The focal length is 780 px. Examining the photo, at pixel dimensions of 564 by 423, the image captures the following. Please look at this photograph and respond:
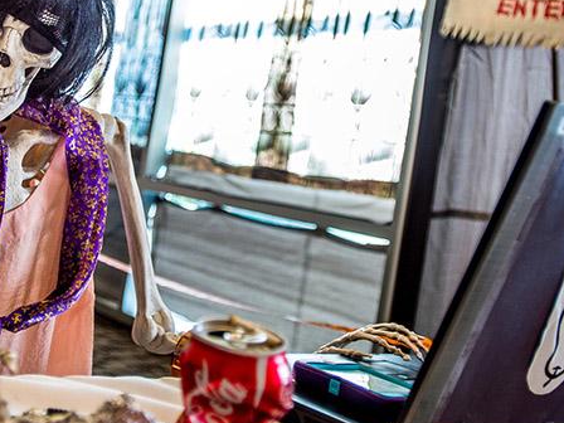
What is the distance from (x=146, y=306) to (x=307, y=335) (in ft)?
7.40

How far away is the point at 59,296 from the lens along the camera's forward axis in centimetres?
120

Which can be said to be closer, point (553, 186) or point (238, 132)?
point (553, 186)

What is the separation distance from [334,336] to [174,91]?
5.56 feet

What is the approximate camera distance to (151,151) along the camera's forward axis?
423cm

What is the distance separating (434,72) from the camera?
2863 mm

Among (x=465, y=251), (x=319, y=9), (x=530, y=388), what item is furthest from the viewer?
(x=319, y=9)

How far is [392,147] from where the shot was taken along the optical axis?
3.13m

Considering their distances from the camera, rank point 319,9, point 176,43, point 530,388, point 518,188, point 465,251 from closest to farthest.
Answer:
point 518,188, point 530,388, point 465,251, point 319,9, point 176,43

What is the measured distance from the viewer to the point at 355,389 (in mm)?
825

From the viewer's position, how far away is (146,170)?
4.24m

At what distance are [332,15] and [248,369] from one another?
3056mm

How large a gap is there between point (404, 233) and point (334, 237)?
1.64ft

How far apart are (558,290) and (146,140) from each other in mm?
3679

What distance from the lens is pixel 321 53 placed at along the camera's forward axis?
3.45m

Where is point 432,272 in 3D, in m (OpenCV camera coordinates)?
(0.52, 0.21, 2.76)

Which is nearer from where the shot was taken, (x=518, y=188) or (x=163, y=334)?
(x=518, y=188)

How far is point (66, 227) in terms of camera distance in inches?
49.0

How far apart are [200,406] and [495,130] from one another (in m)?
2.25

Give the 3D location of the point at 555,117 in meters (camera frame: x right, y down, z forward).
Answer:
(0.21, -0.07, 0.62)

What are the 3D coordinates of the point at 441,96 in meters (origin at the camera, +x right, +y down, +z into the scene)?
(0.57, -0.42, 2.83)

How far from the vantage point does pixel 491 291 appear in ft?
2.17

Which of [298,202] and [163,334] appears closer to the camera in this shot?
[163,334]
